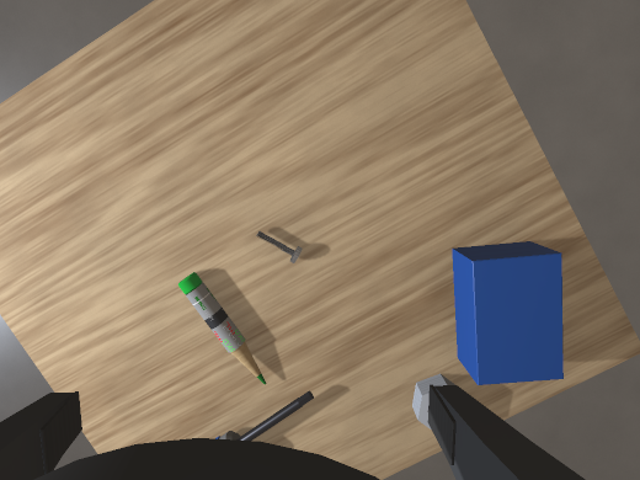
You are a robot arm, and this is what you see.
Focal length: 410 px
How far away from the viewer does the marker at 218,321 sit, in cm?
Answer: About 28.1 cm from the camera.
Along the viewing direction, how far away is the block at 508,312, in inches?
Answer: 10.2 in, roughly.
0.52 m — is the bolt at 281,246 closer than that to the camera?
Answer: yes
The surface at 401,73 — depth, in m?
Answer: That's 0.266 m.
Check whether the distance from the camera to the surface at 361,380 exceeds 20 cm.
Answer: yes
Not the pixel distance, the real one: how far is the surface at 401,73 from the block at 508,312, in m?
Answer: I'd say 0.164 m.
